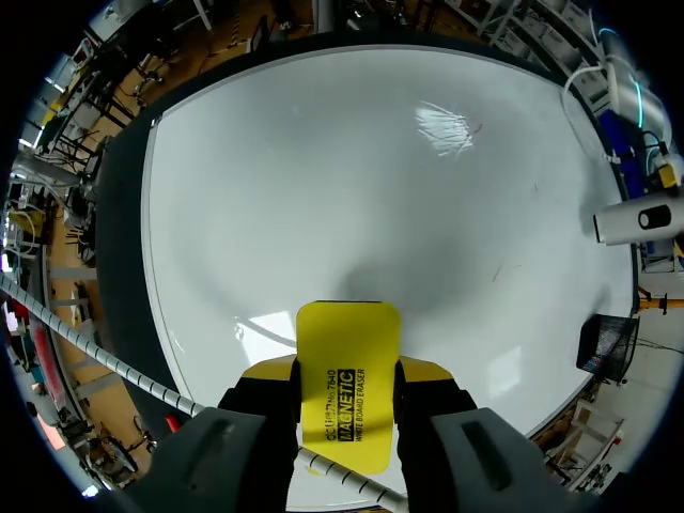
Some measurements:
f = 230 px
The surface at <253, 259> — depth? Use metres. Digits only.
0.175
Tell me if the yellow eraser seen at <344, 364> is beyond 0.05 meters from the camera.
yes
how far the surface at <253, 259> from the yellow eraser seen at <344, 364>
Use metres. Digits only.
0.123
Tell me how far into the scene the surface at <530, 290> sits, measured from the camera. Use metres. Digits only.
0.179
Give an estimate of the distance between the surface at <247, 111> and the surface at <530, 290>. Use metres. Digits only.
0.354
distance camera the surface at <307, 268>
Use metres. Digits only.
0.176
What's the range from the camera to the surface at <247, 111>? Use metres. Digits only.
0.183
